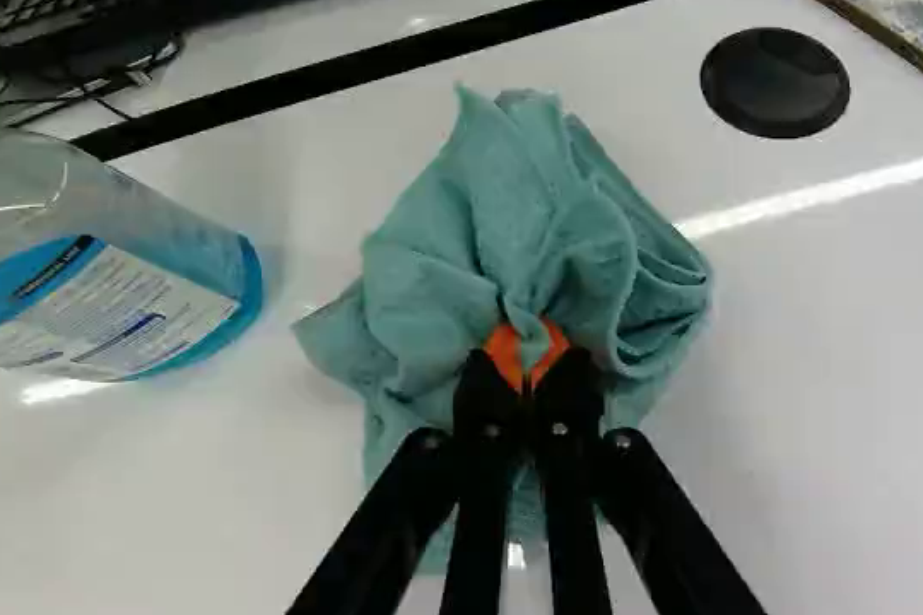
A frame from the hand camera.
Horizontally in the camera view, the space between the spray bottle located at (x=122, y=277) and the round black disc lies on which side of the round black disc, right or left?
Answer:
left
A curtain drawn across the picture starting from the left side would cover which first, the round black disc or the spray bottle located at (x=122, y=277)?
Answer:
the spray bottle
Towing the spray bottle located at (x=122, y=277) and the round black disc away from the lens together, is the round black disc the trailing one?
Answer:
no
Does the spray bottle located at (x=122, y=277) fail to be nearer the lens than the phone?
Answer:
no
